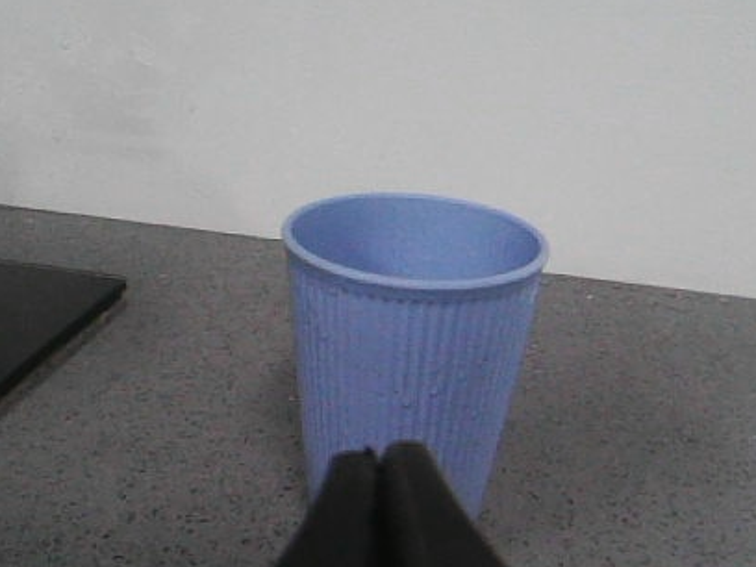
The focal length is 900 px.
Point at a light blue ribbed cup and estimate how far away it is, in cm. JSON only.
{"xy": [412, 286], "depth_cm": 23.9}
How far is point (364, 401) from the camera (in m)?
0.26
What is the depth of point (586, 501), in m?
0.34
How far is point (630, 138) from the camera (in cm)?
52.6
